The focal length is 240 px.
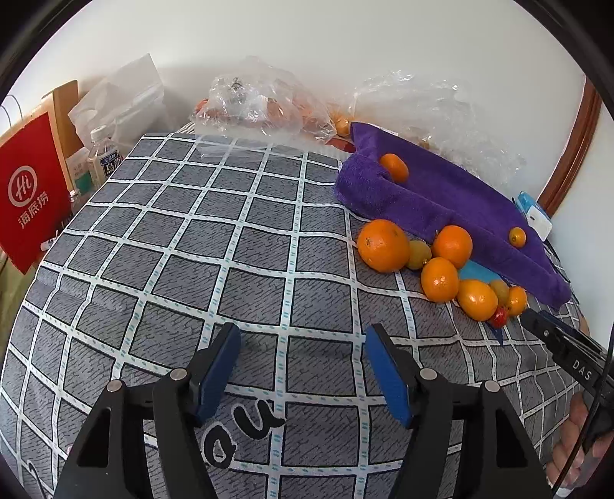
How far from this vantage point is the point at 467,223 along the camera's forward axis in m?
0.189

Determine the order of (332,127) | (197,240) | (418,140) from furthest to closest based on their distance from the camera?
(418,140)
(332,127)
(197,240)

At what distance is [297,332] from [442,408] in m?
0.088

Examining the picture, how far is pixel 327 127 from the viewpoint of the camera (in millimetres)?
246

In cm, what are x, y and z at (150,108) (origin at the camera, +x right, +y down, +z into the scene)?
(-28.6, -29.5, 29.6)

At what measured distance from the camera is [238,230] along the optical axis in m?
0.169

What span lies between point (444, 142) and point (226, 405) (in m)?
0.518

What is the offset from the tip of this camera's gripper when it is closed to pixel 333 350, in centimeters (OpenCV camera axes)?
(1.7, 1.2, -0.6)

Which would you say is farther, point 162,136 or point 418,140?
point 418,140

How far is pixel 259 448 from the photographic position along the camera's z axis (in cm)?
8.3

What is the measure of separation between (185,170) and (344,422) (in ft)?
0.815

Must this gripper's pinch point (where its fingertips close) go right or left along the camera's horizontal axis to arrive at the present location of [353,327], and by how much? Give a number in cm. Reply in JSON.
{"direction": "right", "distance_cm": 3.0}

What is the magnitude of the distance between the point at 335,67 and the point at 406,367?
0.506 m

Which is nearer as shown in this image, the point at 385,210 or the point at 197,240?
the point at 197,240

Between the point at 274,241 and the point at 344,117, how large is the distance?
31.9 centimetres

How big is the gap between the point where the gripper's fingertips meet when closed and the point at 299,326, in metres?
0.002

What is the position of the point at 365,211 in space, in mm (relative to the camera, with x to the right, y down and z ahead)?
(57, -51, 207)

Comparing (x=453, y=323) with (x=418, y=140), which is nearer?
(x=453, y=323)

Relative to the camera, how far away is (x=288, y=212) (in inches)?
7.59

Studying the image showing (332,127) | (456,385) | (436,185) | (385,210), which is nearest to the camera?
(456,385)

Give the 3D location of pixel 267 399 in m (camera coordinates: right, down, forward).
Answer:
(-0.017, 0.063, 0.099)

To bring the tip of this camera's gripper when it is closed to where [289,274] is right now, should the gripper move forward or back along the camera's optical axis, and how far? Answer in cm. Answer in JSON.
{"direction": "forward", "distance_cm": 2.3}

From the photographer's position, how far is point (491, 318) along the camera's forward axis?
15.3 centimetres

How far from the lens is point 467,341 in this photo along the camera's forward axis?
14.3cm

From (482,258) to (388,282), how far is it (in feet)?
0.460

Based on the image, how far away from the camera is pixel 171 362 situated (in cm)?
9.8

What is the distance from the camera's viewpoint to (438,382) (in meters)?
0.066
